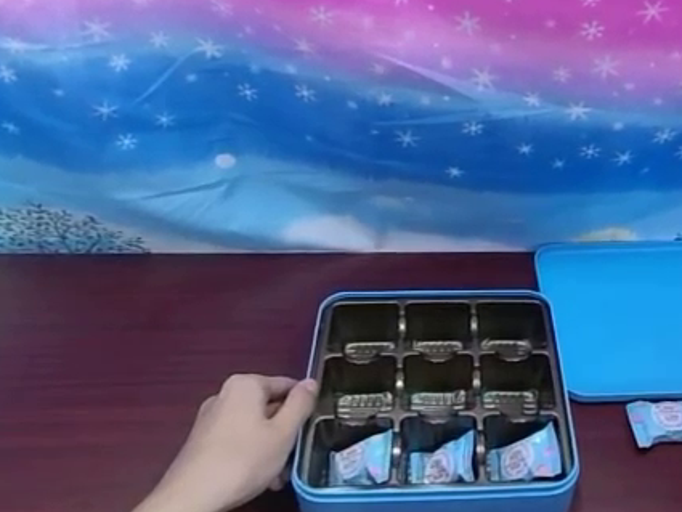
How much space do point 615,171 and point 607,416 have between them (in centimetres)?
21.7

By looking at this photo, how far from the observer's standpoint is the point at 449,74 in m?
0.526

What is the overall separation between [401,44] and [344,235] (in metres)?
0.246

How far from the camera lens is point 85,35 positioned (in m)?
0.553

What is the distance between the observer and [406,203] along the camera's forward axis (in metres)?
0.674

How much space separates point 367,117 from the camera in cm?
57.3

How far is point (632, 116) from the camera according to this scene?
52.8 centimetres

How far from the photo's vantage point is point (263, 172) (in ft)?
2.194

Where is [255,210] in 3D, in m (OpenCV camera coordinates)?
(-0.072, -0.046, 0.685)

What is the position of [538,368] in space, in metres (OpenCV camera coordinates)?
(0.150, 0.096, 0.568)

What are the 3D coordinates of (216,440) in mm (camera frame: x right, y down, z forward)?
(-69, 119, 477)

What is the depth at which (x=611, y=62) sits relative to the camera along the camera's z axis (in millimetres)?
495

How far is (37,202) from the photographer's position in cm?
68.4

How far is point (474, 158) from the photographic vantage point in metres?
0.591
